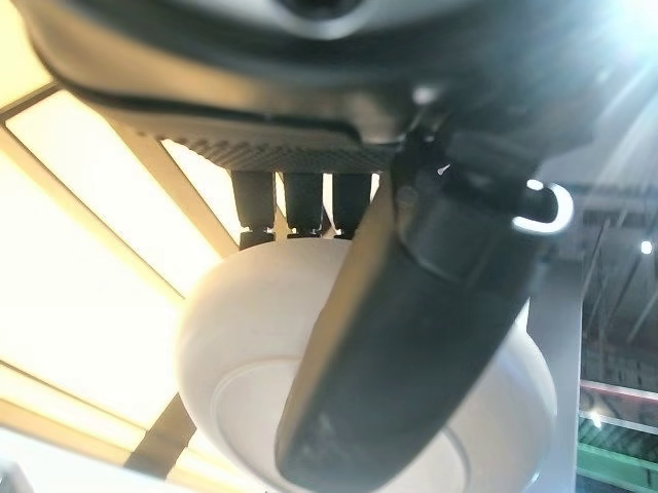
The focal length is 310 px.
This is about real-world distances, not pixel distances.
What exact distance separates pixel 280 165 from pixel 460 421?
99mm

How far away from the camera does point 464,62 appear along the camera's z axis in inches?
1.88

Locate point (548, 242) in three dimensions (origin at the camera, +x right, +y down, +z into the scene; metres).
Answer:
(0.037, -0.003, 0.056)

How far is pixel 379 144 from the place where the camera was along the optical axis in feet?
0.20

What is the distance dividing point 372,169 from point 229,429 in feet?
0.35

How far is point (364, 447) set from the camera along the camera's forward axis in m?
0.08

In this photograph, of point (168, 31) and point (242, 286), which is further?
point (242, 286)

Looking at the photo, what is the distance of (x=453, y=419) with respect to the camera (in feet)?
0.34

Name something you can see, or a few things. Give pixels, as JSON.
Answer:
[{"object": "plate", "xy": [238, 350]}]

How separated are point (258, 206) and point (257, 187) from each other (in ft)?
0.04

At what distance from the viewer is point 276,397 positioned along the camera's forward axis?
10.6 cm

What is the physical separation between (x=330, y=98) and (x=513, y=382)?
9.8cm

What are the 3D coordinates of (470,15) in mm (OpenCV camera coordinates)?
(18, -34, 44)

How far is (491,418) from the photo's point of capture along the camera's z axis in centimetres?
10.3

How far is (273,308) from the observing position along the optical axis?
98 mm

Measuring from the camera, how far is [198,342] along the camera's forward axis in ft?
0.35

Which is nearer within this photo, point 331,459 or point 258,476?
point 331,459

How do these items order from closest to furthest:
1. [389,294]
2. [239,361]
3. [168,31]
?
[168,31]
[389,294]
[239,361]
